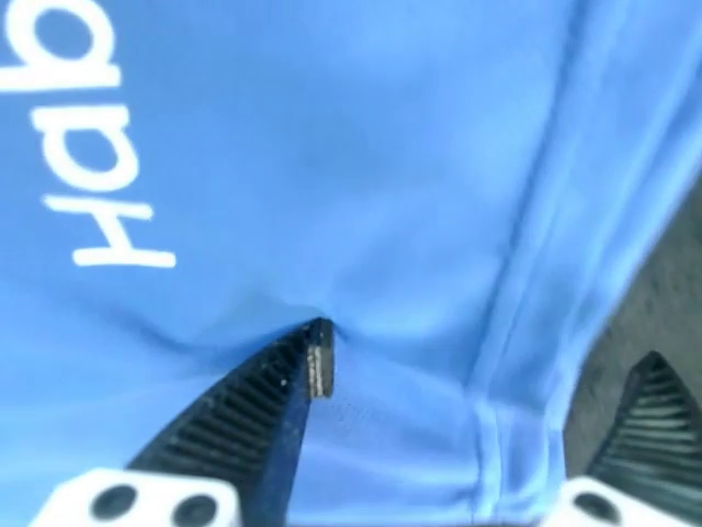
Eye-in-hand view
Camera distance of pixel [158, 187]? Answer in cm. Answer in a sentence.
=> Measured from the camera, pixel [158, 187] is 11.0 cm away.
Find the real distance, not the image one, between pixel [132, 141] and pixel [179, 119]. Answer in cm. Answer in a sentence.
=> Pixel [179, 119] lies at a distance from pixel [132, 141] of about 1.2 cm.
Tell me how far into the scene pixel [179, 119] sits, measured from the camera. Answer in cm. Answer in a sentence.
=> Looking through the camera, pixel [179, 119] is about 10.3 cm away.
